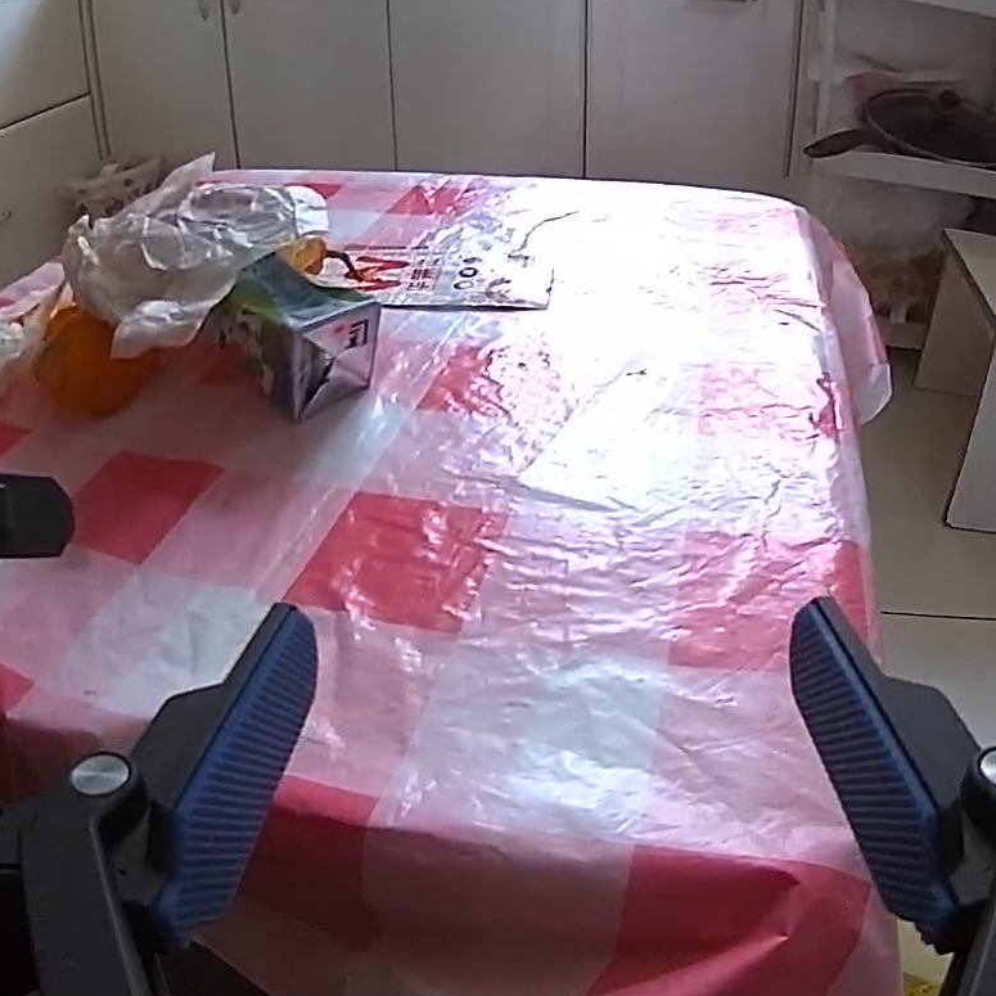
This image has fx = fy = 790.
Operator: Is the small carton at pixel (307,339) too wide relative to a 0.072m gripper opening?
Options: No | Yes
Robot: No
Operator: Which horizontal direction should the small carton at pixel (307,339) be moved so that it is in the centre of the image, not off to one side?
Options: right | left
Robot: right
